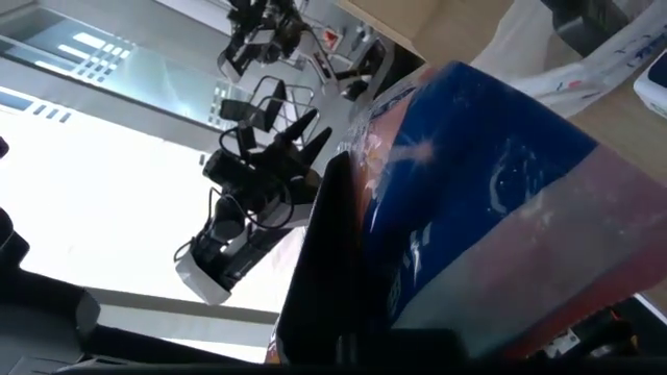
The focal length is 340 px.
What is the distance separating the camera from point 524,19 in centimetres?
51.1

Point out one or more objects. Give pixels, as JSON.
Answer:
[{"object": "pouch", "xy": [500, 208]}]

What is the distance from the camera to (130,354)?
28.6 centimetres

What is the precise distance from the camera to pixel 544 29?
50.2 cm

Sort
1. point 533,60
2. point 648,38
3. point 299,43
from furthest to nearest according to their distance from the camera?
point 299,43 → point 533,60 → point 648,38

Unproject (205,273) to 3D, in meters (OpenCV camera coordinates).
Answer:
(-0.247, 0.171, 0.664)

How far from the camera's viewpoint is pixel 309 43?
6.006 ft

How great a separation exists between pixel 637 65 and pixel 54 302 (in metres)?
0.618

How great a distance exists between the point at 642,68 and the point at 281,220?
0.542 meters

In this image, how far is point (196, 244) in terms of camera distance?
664 mm

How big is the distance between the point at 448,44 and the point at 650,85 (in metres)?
0.433

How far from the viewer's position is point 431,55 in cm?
74.4

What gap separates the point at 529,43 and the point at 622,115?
0.183 m

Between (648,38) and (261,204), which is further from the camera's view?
(261,204)

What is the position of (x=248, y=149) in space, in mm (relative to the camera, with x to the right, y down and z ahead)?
(-148, -64, 601)

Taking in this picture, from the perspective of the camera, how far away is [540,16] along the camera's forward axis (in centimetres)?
49.9

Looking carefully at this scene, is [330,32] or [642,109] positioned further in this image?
[330,32]

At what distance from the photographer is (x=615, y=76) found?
39.8cm
